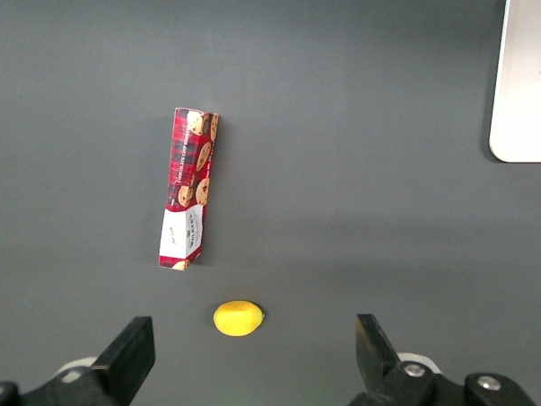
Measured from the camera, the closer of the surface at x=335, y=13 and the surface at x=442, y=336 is the surface at x=335, y=13.
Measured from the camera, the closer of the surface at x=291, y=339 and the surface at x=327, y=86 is the surface at x=327, y=86.
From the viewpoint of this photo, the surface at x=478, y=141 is twenty-two inches away.
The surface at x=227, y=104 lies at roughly twenty-one inches from the camera.
